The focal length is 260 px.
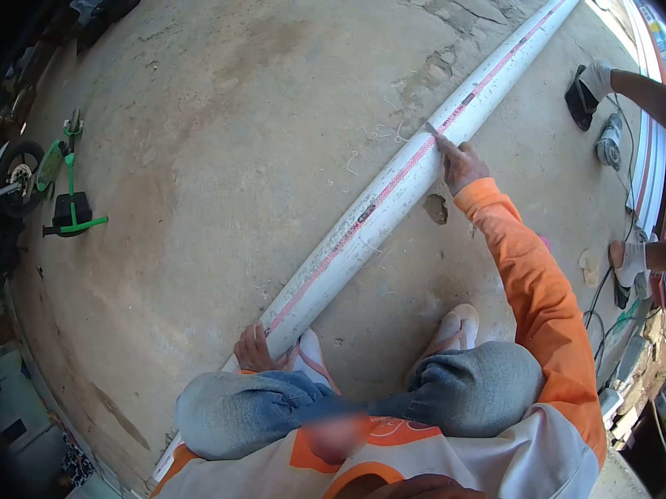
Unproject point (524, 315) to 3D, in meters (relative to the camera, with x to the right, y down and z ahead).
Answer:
(0.248, 0.085, 0.257)

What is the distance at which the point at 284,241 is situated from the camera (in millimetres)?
548

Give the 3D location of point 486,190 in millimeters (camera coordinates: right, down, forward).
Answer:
(233, -93, 332)

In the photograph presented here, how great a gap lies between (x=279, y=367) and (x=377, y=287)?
276mm

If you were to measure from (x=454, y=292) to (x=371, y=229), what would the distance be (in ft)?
0.808

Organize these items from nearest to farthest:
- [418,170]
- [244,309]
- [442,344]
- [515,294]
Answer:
[515,294] → [418,170] → [442,344] → [244,309]

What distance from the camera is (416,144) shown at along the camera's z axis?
1.349ft

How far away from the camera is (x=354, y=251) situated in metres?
0.437

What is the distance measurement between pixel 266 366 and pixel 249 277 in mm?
205

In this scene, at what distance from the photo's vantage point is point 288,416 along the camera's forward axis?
25.6 centimetres

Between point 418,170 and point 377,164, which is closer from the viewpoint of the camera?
point 418,170

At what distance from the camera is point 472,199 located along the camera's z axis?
33.5 centimetres

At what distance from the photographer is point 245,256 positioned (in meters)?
0.564

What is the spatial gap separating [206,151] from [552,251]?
2.908 feet

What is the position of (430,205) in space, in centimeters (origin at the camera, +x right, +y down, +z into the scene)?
(19.9, -9.3, 49.7)

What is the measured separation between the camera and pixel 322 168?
1.717ft

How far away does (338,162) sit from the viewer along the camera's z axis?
51.5 cm

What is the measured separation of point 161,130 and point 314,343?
730 millimetres

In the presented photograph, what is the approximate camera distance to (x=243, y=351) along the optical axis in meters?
0.476

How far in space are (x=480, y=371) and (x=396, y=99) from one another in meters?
0.541

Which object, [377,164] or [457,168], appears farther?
[377,164]

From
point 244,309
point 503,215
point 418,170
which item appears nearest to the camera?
point 503,215

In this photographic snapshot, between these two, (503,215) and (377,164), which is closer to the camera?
(503,215)
